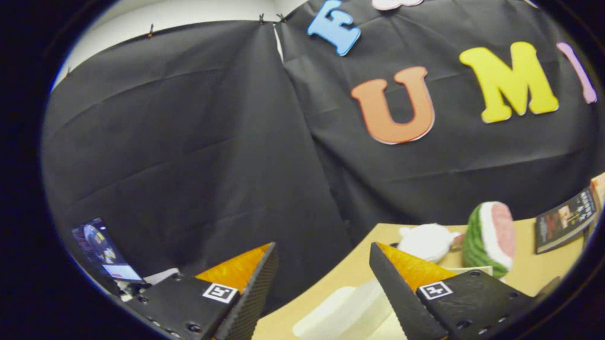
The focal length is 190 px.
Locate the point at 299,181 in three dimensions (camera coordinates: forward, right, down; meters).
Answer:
(0.866, -0.013, 0.058)

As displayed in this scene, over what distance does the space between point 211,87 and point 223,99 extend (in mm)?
90

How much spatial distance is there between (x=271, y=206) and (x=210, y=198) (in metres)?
0.260

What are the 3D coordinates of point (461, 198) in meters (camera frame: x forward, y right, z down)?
(0.539, 0.595, 0.137)

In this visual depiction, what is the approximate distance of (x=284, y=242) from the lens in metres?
0.813

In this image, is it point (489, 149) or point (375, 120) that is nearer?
point (489, 149)

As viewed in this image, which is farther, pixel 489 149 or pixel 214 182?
pixel 214 182

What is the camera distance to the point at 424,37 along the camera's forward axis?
43.9 centimetres

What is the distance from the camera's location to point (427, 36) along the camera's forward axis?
426 millimetres

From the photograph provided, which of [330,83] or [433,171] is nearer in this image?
[433,171]

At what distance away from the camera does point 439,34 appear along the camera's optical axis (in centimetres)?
38.7

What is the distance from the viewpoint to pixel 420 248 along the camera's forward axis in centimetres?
37.5

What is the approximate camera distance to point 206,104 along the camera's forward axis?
2.248 feet

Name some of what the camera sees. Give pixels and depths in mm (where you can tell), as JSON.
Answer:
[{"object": "counter", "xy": [275, 336]}, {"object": "pale wall", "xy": [221, 8]}, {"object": "lit screen", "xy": [101, 252]}, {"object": "plush watermelon slice", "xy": [487, 237]}, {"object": "soft white toy", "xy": [427, 240], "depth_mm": 385}, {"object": "dark-covered book", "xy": [565, 219]}]

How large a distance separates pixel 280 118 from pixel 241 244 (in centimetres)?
65.3

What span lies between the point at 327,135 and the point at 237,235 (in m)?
0.641

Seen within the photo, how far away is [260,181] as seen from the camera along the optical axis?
789mm

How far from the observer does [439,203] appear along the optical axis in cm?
61.0
